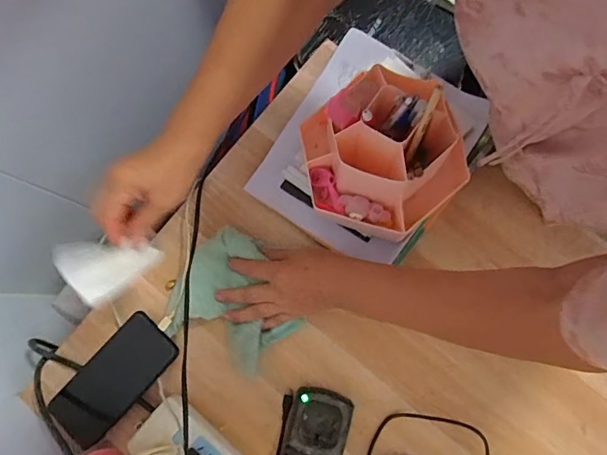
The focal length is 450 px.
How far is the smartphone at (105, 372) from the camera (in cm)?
52.9
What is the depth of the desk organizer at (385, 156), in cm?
48.1
